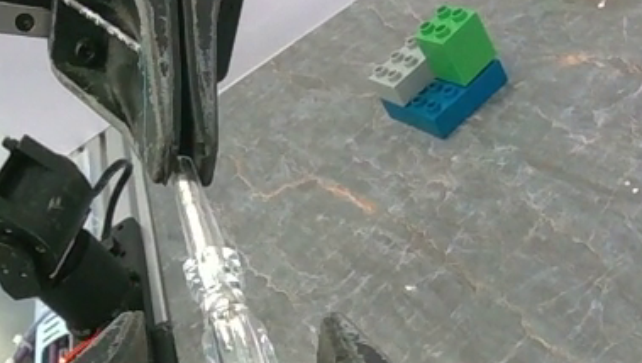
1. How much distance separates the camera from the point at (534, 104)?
505 mm.
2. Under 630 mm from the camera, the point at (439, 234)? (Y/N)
Y.
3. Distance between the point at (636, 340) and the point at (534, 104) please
197 mm.
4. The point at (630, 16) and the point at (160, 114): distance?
433 mm.
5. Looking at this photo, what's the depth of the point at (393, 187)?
511 mm.
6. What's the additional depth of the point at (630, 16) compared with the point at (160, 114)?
347 mm.
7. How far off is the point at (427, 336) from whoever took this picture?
408 mm.
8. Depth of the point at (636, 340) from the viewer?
351 mm.
